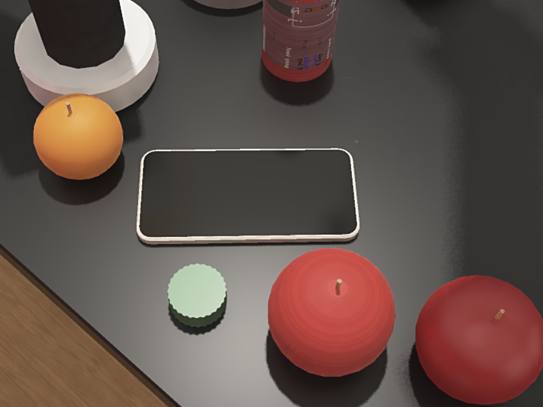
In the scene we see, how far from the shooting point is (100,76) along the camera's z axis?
0.55m

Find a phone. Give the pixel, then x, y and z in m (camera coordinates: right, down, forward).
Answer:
[247,196], at (-0.018, -0.005, 0.529)

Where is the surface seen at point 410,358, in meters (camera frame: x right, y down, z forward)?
(0.092, 0.103, 0.481)

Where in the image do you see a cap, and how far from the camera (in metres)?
(197, 295), 0.480 metres

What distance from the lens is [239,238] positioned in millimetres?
513

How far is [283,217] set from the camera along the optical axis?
52.1cm

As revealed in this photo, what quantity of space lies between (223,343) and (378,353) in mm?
106

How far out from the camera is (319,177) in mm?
539

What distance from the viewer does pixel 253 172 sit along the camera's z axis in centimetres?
53.9

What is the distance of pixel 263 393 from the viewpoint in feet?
1.53

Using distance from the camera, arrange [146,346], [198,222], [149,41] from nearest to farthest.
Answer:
[146,346]
[198,222]
[149,41]

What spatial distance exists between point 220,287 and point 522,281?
213mm

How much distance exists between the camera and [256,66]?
1.972 feet

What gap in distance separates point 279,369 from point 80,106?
0.23 metres

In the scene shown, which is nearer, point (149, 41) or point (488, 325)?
point (488, 325)

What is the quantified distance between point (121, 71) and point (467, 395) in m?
0.34

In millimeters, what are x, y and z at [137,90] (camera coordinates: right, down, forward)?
(-104, -88, 567)

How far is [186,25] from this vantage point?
62.1 cm

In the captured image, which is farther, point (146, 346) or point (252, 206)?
point (252, 206)
